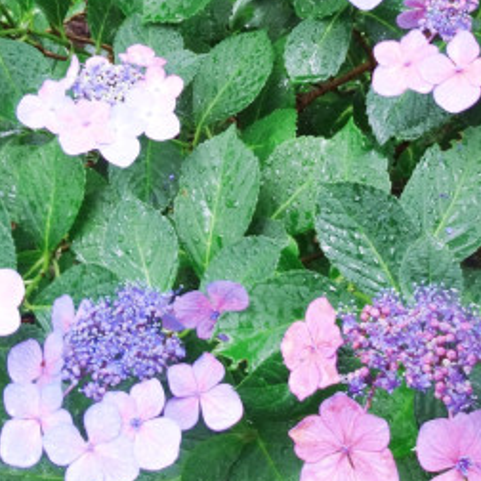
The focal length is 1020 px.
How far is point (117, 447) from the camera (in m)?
0.360
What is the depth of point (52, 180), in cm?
46.6
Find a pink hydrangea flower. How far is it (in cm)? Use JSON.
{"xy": [468, 470], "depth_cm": 34.8}
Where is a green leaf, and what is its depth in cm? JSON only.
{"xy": [216, 197], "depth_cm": 45.1}
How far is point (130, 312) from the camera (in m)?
0.379
